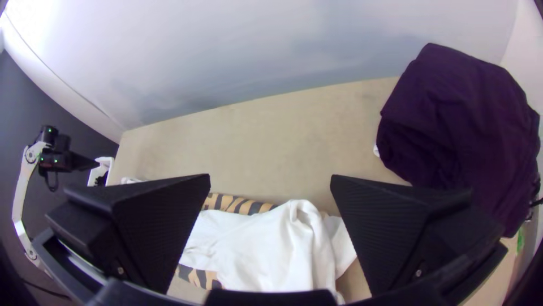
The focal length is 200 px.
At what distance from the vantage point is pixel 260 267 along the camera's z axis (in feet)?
0.707

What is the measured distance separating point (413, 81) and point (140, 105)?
93.1 cm

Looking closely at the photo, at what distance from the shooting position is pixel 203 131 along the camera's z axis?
0.451 meters

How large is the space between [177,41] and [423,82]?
532 millimetres

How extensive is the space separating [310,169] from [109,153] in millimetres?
1808

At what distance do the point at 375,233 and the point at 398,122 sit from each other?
0.175m

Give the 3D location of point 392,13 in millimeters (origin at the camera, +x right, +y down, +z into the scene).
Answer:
(263, -253, 307)

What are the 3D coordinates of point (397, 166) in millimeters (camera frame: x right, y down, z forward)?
(174, 51, 224)

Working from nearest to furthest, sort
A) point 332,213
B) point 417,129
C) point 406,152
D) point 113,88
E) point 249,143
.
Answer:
1. point 417,129
2. point 406,152
3. point 332,213
4. point 249,143
5. point 113,88

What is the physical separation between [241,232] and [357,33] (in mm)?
456

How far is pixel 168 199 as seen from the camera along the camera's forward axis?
0.064 metres

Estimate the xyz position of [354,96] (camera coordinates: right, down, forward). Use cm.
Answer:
(15.6, -6.4, 34.1)

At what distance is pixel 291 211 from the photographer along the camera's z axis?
0.676ft

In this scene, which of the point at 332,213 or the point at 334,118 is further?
the point at 334,118

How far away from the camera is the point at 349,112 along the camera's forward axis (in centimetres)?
33.0

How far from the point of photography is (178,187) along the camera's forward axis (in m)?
0.071

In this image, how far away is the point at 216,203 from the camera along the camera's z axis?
0.343 metres

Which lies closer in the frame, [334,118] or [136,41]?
[334,118]

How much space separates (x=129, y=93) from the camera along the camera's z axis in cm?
64.5

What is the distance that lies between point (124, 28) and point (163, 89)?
0.283m

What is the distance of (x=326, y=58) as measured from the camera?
458mm

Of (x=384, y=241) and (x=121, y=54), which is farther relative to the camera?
(x=121, y=54)

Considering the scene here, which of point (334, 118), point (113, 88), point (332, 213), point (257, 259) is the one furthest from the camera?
point (113, 88)
